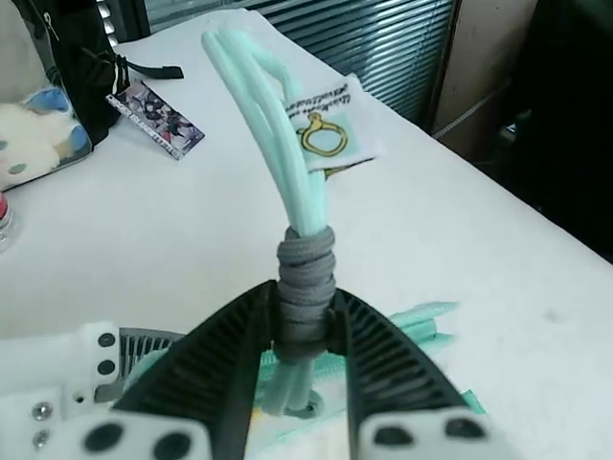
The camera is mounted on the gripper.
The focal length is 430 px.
How far away does the surface at column 150, row 212 sit from the point where this was shot?
=> Approximately 42.0 cm.
What depth does the camera see the surface at column 292, row 21 at?
=> Approximately 86.4 cm.
Let me know the depth of the grey wrapped binding located at column 305, row 264.
=> Approximately 12.3 cm.
What depth does the camera see the flat printed card located at column 154, row 115 at?
=> Approximately 46.6 cm.
Nearer to camera: the surface at column 581, row 359, or the surface at column 398, row 211?
=> The surface at column 581, row 359.
What distance is the black bag located at column 72, row 57 from the camera at?
=> Approximately 41.4 cm.
